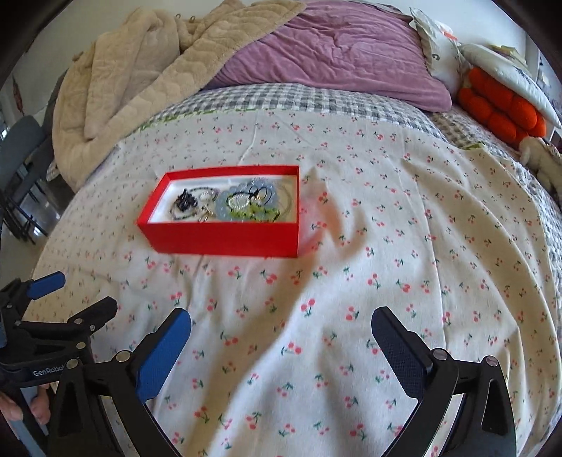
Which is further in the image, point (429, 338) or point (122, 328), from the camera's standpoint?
point (122, 328)

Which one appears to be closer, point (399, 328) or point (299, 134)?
point (399, 328)

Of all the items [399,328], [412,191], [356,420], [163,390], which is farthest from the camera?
[412,191]

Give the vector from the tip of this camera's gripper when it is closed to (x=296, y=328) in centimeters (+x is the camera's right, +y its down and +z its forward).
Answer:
(1.2, 3.5, 5.3)

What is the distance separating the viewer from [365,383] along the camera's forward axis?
0.496ft

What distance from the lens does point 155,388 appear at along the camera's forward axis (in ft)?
0.204

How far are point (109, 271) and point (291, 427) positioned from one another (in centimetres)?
28.5

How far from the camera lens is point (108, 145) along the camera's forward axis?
1.361 ft

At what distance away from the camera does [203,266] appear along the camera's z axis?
0.231m

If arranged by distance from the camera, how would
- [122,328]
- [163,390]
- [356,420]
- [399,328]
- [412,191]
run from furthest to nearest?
1. [412,191]
2. [122,328]
3. [163,390]
4. [356,420]
5. [399,328]

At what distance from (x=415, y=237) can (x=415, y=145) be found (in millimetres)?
208

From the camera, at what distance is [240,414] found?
0.467 ft

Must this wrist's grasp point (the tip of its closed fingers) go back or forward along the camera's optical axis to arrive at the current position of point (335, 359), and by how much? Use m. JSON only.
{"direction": "forward", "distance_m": 0.039}

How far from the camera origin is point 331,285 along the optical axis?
19.5 centimetres

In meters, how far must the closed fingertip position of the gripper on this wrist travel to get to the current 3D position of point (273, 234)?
0.088

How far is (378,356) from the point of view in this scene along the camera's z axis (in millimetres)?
164

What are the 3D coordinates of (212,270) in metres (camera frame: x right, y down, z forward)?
(-0.076, 0.025, 0.227)

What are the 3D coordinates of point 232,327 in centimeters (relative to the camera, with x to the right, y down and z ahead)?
(-4.8, 7.7, 19.6)

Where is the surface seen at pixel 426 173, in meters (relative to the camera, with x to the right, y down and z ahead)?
(0.230, -0.118, 0.274)

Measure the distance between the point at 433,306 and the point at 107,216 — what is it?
496 millimetres

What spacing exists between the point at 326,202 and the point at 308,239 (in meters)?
0.058

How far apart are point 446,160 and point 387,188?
0.552 feet

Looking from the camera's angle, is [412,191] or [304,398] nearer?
[304,398]

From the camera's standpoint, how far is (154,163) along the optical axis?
1.085ft

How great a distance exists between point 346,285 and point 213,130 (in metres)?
0.379

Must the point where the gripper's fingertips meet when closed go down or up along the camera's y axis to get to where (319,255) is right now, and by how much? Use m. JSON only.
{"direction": "up", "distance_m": 0.029}

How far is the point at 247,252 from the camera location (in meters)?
0.229
